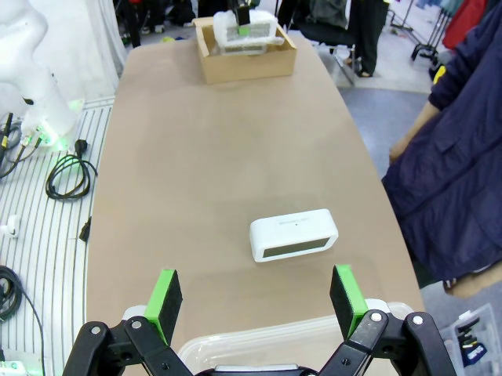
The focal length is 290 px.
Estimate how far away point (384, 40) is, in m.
2.770
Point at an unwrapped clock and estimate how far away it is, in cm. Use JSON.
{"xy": [295, 235], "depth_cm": 42.3}
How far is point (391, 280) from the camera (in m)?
0.460
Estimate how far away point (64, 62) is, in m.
1.489
